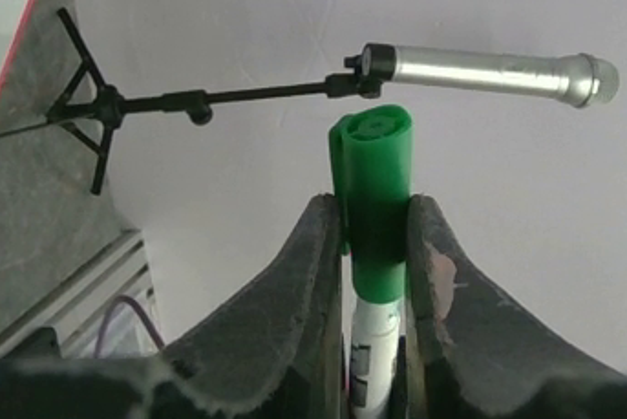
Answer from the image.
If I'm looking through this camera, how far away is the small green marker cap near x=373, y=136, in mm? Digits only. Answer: 134
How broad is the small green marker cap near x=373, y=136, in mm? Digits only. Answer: 12
